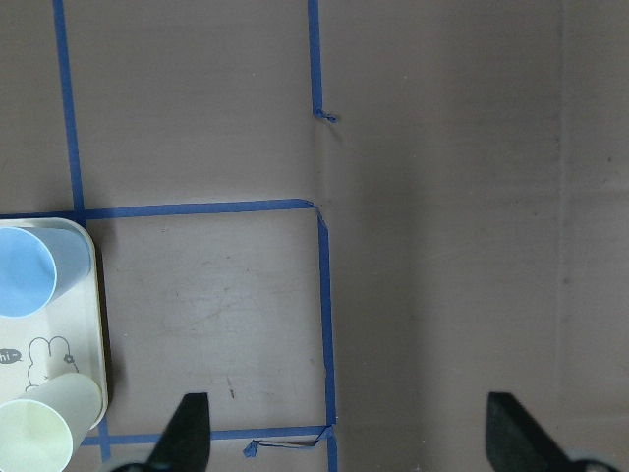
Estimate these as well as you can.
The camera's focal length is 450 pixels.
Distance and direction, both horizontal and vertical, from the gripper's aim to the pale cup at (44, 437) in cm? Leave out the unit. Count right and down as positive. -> -27.9, 16.6
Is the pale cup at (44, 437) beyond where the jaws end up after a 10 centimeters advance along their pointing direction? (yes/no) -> yes
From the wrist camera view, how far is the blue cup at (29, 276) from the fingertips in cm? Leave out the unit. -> 40.8
